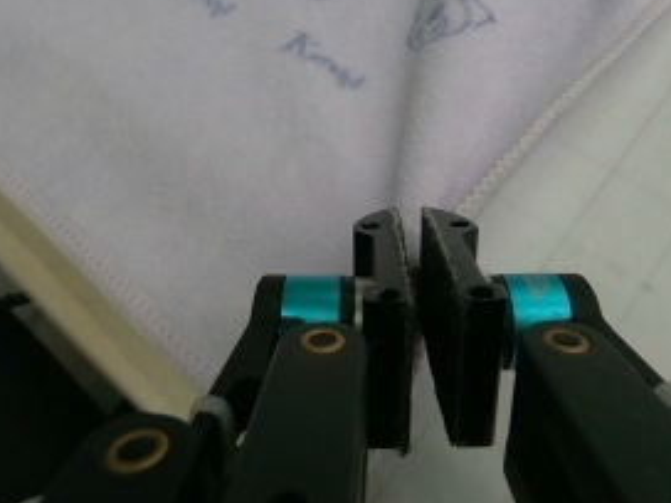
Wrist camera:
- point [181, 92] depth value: 15.5 centimetres
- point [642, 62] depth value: 14.4 centimetres
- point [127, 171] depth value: 13.2 centimetres
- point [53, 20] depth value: 17.0 centimetres
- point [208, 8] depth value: 16.9 centimetres
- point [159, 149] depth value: 13.8 centimetres
